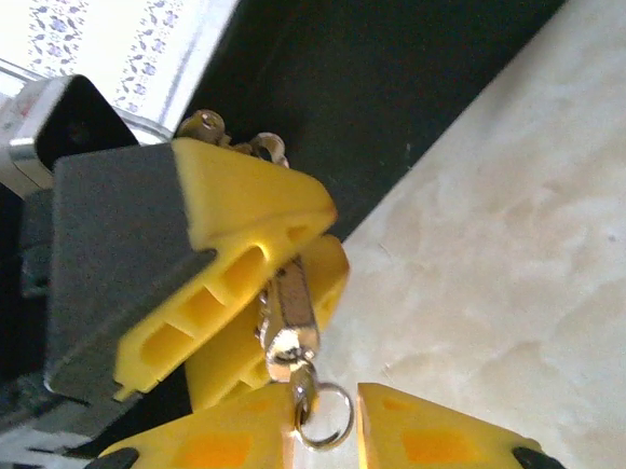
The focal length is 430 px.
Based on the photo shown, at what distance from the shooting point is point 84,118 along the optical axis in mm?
155

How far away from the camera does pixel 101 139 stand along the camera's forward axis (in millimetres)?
163

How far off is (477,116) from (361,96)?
4.4cm

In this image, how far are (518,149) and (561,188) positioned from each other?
2.1cm

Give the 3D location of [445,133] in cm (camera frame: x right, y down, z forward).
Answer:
(5.0, -3.8, 15.9)

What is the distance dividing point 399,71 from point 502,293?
0.074m

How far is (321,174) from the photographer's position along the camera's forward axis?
0.158 m

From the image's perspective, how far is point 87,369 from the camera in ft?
0.268

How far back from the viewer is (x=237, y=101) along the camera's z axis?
0.127m

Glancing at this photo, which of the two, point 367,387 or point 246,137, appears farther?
point 246,137

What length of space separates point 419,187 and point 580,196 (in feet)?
0.203

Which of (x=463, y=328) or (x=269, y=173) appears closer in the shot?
(x=269, y=173)

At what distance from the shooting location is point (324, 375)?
176 mm

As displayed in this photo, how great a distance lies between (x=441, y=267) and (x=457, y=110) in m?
0.058

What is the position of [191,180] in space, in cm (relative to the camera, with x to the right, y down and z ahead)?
(-2.7, -1.2, 9.5)

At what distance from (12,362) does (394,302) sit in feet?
0.372

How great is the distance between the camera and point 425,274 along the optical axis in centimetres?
14.5

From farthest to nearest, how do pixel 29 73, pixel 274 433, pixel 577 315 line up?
1. pixel 29 73
2. pixel 577 315
3. pixel 274 433

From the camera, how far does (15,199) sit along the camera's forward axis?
114mm

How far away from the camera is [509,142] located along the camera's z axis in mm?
132

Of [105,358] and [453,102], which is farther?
[453,102]

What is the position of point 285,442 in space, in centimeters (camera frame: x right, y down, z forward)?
(-0.5, 3.5, 7.1)

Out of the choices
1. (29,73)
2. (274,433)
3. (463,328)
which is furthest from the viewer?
(29,73)
